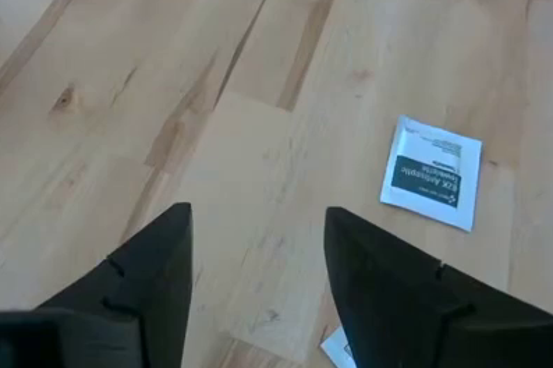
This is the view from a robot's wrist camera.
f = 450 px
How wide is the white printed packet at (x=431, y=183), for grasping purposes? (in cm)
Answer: 5.0 centimetres
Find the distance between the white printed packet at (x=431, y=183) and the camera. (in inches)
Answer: 9.8 inches, roughly.
